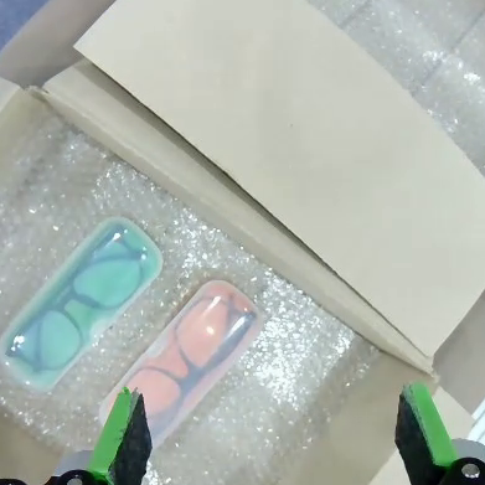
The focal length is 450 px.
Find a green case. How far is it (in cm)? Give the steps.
Location: (83, 307)
Edge pixels: (52, 278), (105, 328)
Size in pixels = √((105 - 52)² + (328 - 278)²) = 73 px
True size ≈ 6.2 cm
Distance from the camera = focal length · true size / size in pixels = 450 · 6.2 / 73 = 38.2 cm
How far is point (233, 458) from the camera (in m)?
0.401
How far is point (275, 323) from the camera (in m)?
0.394
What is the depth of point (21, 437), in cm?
35.0
